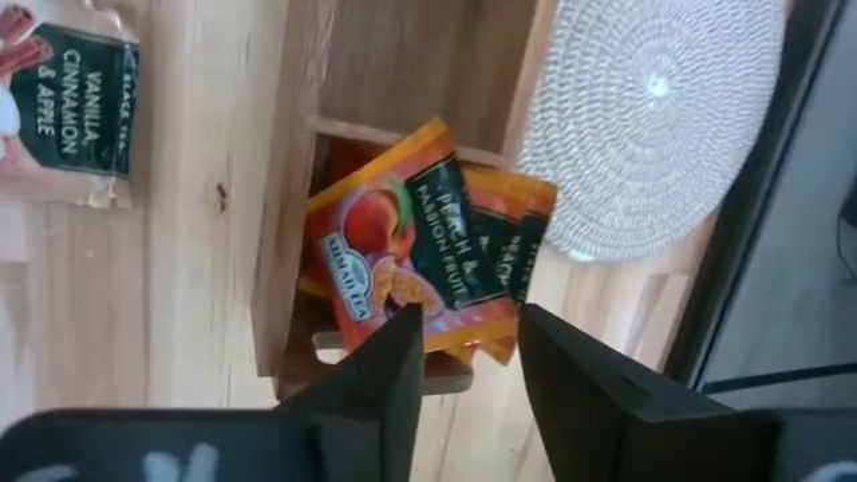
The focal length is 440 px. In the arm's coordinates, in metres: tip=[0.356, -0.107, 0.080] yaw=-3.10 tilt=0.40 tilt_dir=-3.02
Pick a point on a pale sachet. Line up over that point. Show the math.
Pale sachet: at (74, 109)
Spot straight below the gripper: (371, 223)
Gap right in the image ≈ -0.095 m
Gap up in the image ≈ 0.050 m
Image right, in the arm's axes = (cos(yaw), sin(yaw)) = (cos(-3.10), sin(-3.10)) = (-0.999, -0.042)
Image up, in the arm's axes = (-sin(yaw), cos(yaw)) = (0.042, -0.999)
Move = gap right × image right + gap up × image up = -0.095 × (-0.999, -0.042) + 0.050 × (0.042, -0.999) = (0.097, -0.046) m
Goal = tip + move = (0.356, -0.107) + (0.097, -0.046) = (0.453, -0.153) m
Length of the move = √(0.097² + (-0.046)²) = 0.107 m
Lined up before moving (within 0.02 m)? 0.107 ≥ 0.02, so no
